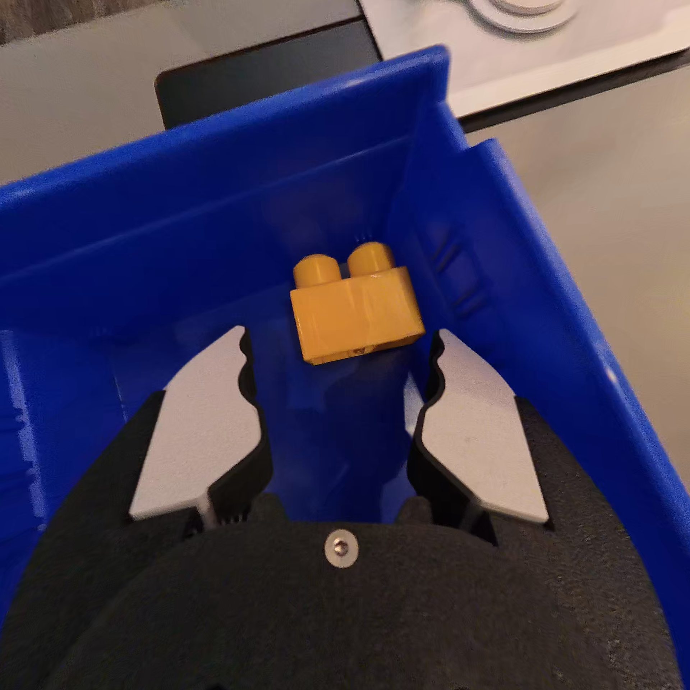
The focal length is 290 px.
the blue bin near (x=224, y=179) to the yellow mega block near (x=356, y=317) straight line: 3.1 in
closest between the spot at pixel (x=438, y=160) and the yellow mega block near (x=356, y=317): the spot at pixel (x=438, y=160)
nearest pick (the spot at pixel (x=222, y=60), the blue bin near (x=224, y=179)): the blue bin near (x=224, y=179)
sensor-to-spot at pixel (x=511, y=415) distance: 3.2 in
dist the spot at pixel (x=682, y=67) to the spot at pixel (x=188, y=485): 14.9 in
